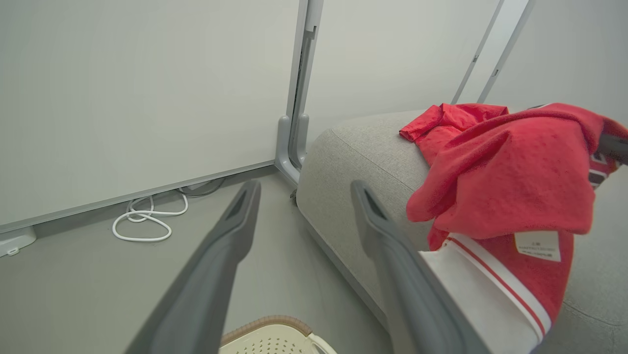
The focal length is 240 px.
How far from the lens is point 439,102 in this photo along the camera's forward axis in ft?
4.210

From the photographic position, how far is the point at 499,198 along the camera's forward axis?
0.165 m

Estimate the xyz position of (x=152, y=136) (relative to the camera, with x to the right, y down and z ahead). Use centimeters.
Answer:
(-38.4, -8.0, 56.0)

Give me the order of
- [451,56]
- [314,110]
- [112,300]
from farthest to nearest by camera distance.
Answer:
[451,56] → [314,110] → [112,300]

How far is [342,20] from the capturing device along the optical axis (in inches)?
27.06

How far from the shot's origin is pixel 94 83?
44.4 centimetres

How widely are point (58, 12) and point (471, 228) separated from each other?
0.650m

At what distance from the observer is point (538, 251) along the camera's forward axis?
176mm

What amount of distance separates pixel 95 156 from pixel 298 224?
0.516m

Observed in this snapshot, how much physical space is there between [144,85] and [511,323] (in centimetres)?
67.3

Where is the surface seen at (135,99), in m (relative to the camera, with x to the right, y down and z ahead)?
(-0.381, -0.152, 0.500)

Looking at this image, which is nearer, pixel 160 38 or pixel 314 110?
pixel 160 38

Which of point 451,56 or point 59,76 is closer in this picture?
point 59,76

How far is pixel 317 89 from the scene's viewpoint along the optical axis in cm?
77.6

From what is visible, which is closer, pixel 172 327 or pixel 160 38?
pixel 172 327

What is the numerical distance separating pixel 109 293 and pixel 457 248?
631mm

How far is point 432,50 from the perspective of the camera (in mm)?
1003

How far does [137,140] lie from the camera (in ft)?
1.790

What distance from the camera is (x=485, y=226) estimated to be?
0.559 ft

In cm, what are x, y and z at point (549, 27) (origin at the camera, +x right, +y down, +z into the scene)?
(99.9, -61.1, 95.7)

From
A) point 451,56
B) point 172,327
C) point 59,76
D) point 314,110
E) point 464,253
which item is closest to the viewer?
point 172,327

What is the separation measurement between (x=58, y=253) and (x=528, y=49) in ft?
5.909

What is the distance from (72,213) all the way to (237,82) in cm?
49.8
